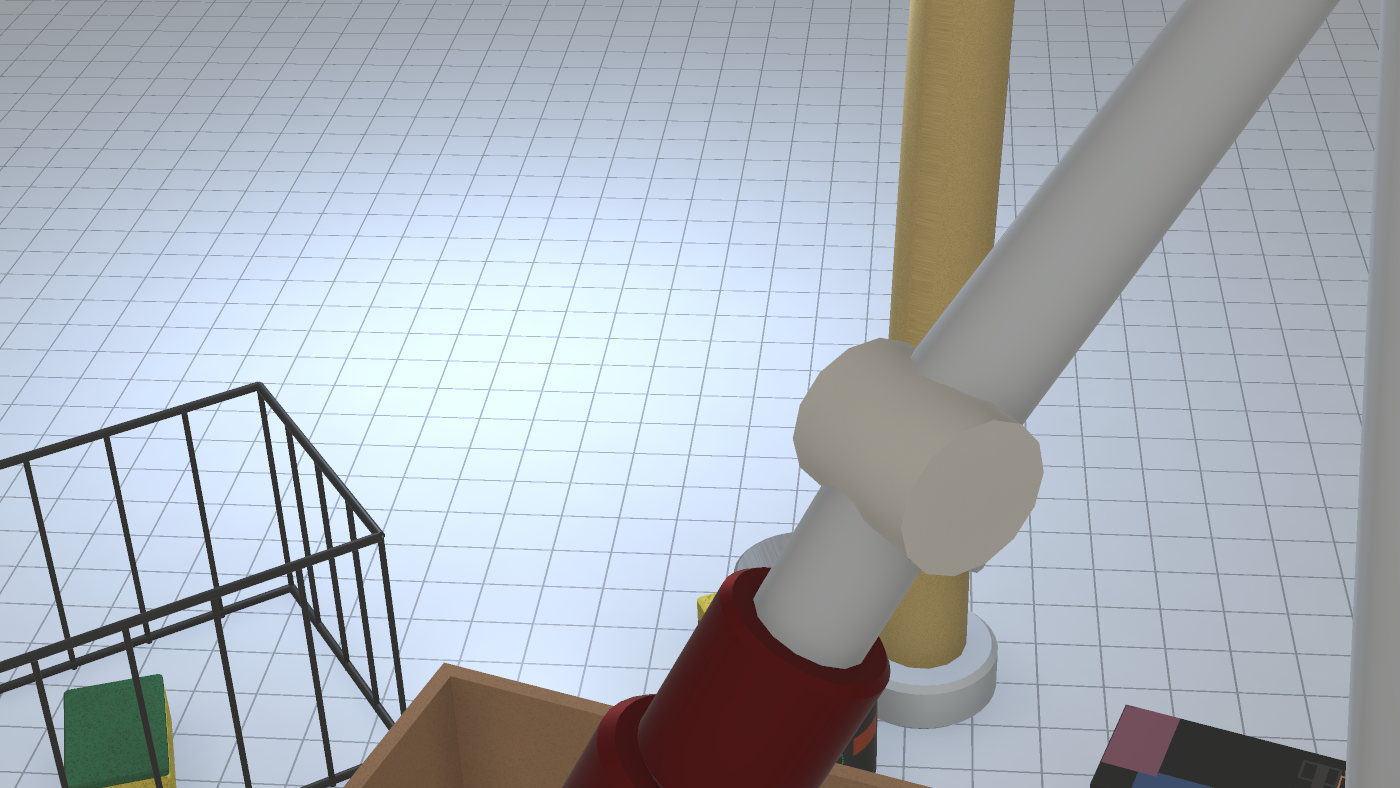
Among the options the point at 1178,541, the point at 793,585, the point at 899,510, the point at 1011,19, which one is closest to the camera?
the point at 899,510

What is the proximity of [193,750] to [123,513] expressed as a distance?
160mm

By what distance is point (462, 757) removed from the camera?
1259 millimetres

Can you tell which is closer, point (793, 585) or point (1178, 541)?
point (793, 585)

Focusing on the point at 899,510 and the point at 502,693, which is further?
the point at 502,693

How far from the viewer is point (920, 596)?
4.343 feet

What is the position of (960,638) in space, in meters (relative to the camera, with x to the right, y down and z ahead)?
(0.162, 0.152, 1.355)

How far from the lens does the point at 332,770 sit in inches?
52.07

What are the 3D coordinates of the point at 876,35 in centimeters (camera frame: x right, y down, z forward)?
(18.6, -37.8, 229.2)

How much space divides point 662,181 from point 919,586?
782 millimetres

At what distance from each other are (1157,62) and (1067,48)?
1603mm

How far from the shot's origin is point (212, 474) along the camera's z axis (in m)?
1.624

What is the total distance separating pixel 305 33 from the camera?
2344mm

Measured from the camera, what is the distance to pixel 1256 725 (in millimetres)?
1351

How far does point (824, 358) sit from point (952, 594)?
1.447 feet

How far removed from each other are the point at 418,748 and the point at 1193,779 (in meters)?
0.429

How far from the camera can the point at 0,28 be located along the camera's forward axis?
2.382m

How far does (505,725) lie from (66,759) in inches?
10.99

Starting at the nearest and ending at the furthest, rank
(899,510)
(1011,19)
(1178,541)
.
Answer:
1. (899,510)
2. (1011,19)
3. (1178,541)

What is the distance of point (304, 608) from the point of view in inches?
49.45

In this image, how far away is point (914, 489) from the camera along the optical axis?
0.627 meters

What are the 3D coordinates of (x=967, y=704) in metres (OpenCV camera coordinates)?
(0.166, 0.193, 1.352)
